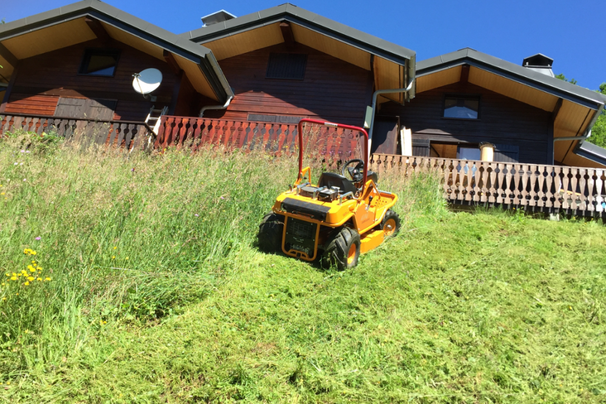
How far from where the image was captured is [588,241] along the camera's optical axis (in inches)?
283

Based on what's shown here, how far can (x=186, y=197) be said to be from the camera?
570cm

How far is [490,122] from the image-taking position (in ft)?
49.3

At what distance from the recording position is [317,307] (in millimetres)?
4672

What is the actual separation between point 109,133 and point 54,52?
207 inches

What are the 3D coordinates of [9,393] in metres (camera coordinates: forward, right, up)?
(3.17, -2.00, -1.30)

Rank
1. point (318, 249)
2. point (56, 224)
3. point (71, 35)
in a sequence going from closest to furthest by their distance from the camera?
point (56, 224) < point (318, 249) < point (71, 35)

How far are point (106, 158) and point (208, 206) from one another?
7.09ft

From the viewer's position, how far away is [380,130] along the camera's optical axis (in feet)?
46.0

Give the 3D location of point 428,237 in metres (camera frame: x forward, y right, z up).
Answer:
(7.14, 1.93, -0.54)

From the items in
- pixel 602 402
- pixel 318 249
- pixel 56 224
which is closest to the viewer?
pixel 602 402

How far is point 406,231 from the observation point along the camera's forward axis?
7.42 m

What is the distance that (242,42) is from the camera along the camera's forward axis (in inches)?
554

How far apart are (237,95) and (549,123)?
31.9 ft

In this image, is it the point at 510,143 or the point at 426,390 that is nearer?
the point at 426,390

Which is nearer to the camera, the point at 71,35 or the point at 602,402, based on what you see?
the point at 602,402

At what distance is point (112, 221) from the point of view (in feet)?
15.8

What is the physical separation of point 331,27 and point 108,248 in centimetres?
989

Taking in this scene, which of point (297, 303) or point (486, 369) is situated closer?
point (486, 369)

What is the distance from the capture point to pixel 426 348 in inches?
159

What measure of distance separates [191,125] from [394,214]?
5.97 m

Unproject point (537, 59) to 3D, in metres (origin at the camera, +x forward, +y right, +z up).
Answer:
(18.98, 9.59, 5.83)

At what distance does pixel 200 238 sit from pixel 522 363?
135 inches
